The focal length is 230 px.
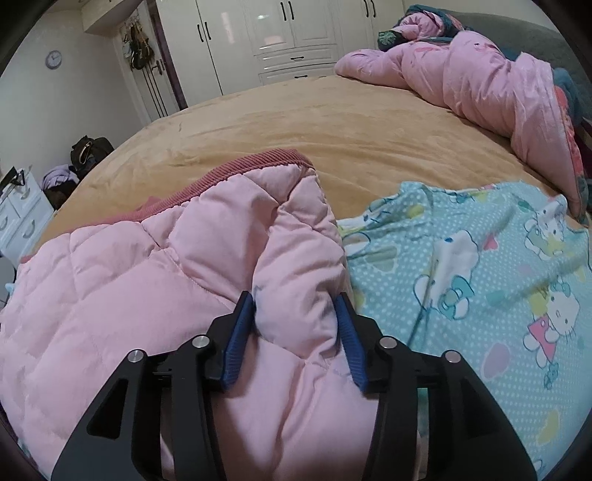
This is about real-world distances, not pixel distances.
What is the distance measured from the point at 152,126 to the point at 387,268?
143.7 centimetres

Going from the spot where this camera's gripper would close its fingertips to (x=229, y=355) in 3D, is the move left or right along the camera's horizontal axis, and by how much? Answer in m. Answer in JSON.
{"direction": "left", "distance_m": 0.024}

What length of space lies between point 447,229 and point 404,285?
0.079 meters

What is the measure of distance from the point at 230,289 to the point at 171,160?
0.468 meters

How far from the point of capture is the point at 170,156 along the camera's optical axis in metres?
0.478

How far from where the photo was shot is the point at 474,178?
24.7 cm

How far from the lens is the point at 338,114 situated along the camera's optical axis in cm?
48.5

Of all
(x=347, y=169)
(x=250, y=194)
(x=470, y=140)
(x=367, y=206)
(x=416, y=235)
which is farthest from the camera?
(x=470, y=140)

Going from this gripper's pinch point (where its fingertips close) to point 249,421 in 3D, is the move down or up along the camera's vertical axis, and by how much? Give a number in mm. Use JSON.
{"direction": "down", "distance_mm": 33}

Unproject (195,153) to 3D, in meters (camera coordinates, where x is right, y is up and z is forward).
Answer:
(-0.217, 0.195, 0.436)

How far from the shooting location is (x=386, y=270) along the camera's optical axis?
172mm

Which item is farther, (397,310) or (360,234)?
(360,234)

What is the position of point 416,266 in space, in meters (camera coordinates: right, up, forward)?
(0.096, -0.019, 0.161)

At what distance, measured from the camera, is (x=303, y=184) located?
0.135 metres

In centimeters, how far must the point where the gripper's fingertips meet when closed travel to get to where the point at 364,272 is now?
7.4

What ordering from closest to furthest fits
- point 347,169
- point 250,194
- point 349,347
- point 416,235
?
point 349,347 → point 250,194 → point 416,235 → point 347,169

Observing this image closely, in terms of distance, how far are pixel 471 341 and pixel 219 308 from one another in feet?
0.573

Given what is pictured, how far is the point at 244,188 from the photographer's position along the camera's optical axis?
0.424 ft

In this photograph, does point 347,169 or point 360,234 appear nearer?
point 360,234

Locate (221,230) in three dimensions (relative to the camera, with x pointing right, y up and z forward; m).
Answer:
(-0.043, 0.007, 0.128)

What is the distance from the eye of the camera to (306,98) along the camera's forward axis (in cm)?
66.4

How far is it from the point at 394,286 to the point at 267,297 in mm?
103

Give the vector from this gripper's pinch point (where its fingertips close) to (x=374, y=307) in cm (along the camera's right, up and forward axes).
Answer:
(5.7, -1.0, 2.2)

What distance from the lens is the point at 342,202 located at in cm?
24.2

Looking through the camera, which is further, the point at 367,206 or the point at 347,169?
the point at 347,169

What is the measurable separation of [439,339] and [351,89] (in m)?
0.914

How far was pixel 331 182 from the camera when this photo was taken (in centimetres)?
27.0
